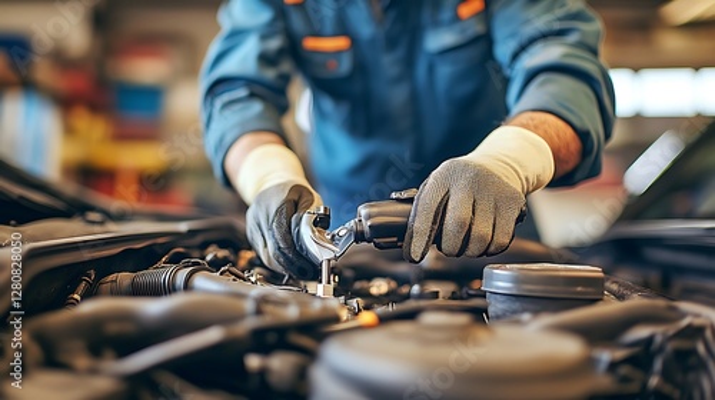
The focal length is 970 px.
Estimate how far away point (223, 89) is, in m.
1.378
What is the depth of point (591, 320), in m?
0.724
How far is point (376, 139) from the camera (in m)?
1.423
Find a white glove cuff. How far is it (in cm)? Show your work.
Pixel: (516, 157)
Edges: (482, 142), (552, 173)
Size in the image = √((552 - 482)² + (173 - 142)²) = 77 px
True size ≈ 8.3 cm
Distance from the camera = focal length × true size / size in the image = 970 × 8.3 / 77 = 104.6 cm
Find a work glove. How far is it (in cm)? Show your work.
Pixel: (478, 196)
Edges: (406, 259), (544, 140)
Size in the image = √((544 - 406)² + (259 - 140)²) = 182 px
True size ≈ 17.8 cm
Distance from the camera = focal length × true size / size in the image = 970 × 17.8 / 182 = 94.9 cm
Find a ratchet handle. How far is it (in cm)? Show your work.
Pixel: (389, 220)
Edges: (353, 225), (525, 207)
Size in the image = √((525 - 353)² + (225 - 207)²) = 173 px
True size ≈ 16.0 cm
Distance from the camera = focal length × true size / size in the image = 970 × 16.0 / 173 = 89.7 cm
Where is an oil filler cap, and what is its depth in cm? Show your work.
Pixel: (544, 280)
Edges: (482, 279), (602, 283)
Size in the image = √((602 - 482)² + (283 - 279)²) = 120 px
True size ≈ 9.6 cm
Distance from the camera = focal length × true size / size in the image = 970 × 9.6 / 120 = 77.6 cm
